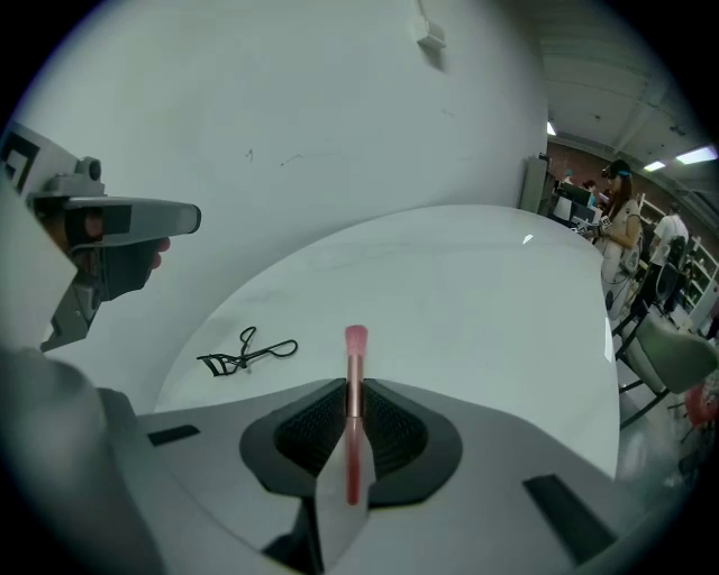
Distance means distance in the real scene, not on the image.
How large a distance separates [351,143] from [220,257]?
1.276 ft

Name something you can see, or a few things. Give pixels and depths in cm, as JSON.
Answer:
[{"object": "pink brush", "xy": [355, 341], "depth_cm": 12.8}]

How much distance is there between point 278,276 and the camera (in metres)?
0.291

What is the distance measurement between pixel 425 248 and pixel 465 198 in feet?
1.774

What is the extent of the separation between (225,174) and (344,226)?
0.293 m

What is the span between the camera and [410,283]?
0.750 ft

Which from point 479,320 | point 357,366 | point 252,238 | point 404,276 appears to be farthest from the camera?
point 252,238

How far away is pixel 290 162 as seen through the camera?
0.285m

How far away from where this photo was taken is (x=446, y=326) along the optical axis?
170mm

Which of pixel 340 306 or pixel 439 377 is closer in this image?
pixel 439 377

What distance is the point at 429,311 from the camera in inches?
7.39

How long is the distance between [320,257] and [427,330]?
234mm

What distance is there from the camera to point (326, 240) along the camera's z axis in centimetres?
38.1

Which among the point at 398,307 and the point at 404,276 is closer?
the point at 398,307

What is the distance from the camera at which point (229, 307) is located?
245 mm

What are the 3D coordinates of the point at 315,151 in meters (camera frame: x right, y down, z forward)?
(-0.087, -0.305, 0.293)

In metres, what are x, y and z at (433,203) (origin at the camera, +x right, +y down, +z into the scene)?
(0.267, -0.317, 0.522)

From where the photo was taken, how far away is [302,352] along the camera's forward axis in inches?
6.67
